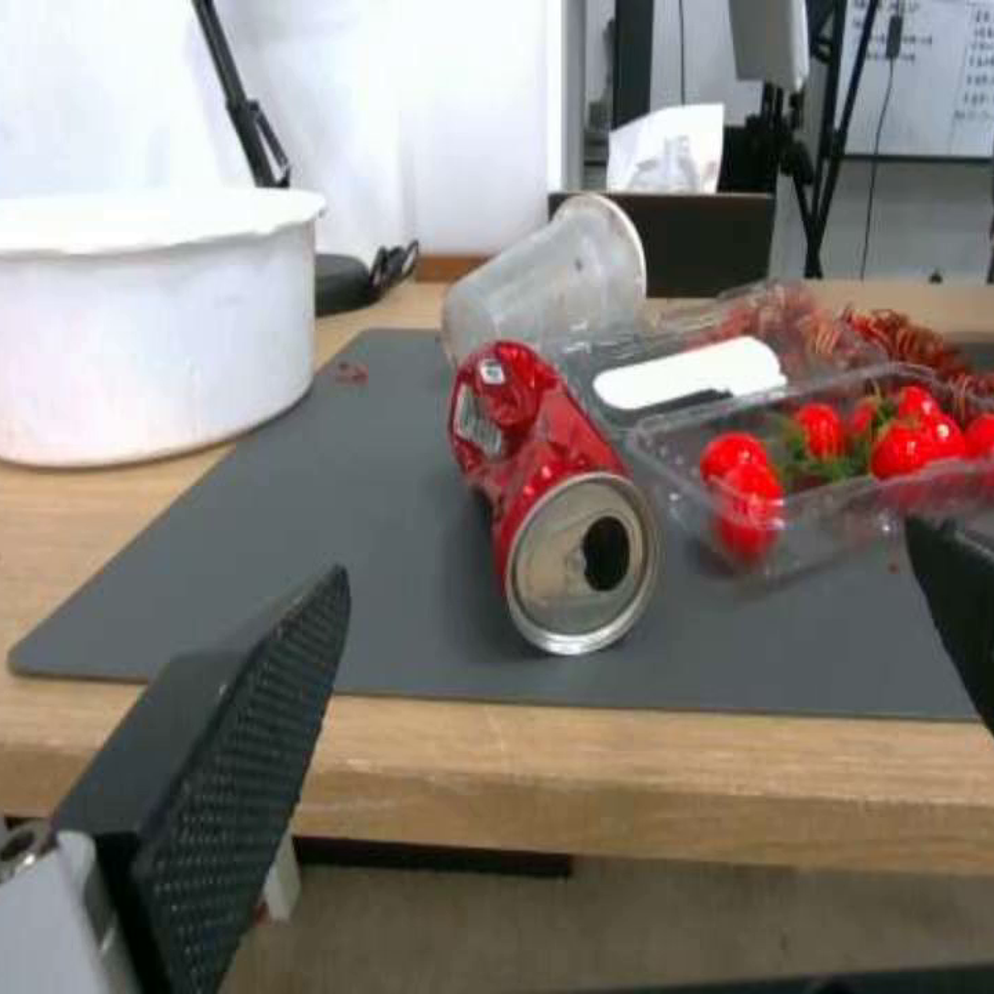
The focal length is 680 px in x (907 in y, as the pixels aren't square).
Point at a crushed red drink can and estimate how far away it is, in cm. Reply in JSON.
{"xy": [575, 522], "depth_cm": 22.1}
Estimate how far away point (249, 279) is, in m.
0.36
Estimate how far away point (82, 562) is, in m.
0.29
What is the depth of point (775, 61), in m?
1.29
